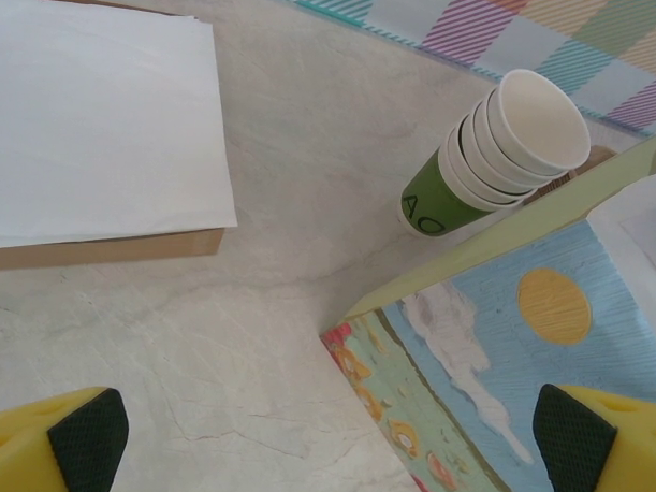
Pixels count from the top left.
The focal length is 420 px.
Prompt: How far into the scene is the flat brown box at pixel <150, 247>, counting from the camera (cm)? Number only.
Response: 31.7

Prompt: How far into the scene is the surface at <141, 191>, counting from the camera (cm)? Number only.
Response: 29.8

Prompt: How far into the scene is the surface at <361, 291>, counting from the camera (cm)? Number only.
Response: 40.2

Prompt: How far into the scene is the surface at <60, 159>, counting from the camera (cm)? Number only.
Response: 28.6

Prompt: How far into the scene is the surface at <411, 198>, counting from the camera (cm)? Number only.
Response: 41.8

